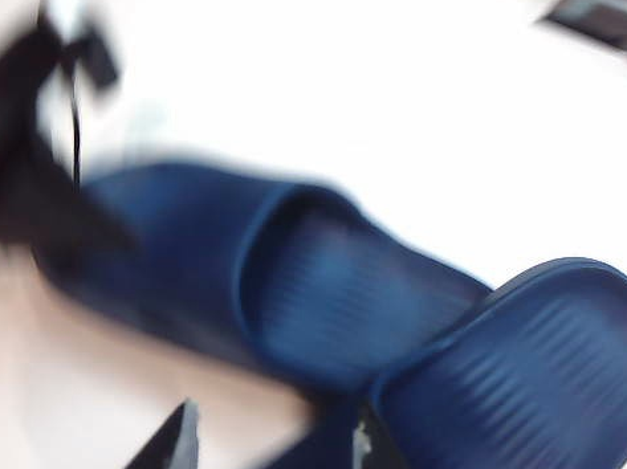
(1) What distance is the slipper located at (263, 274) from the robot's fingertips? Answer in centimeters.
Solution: 23.4
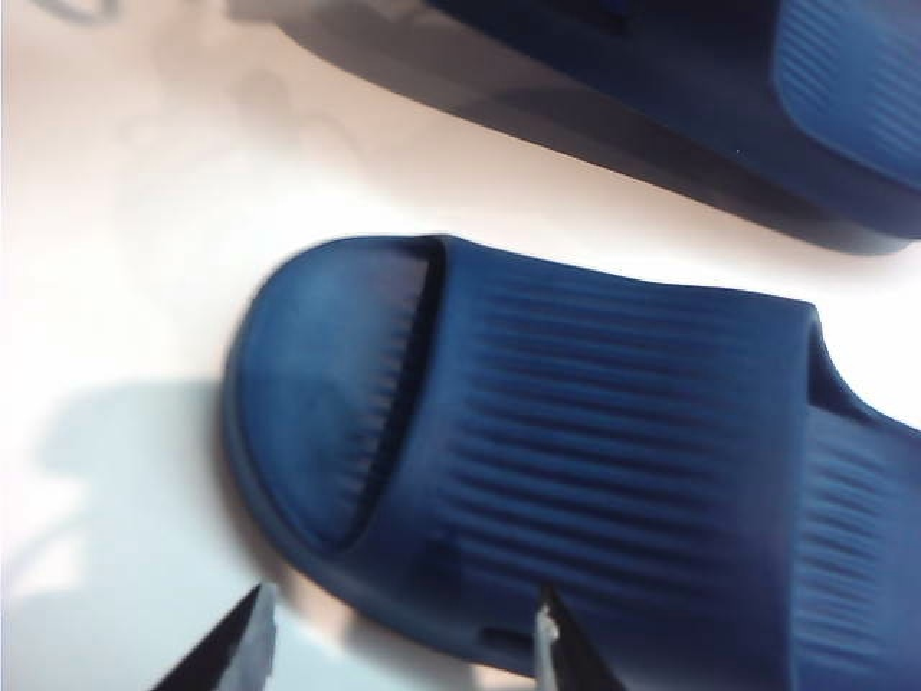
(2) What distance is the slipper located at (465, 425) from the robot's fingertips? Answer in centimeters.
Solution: 6.3
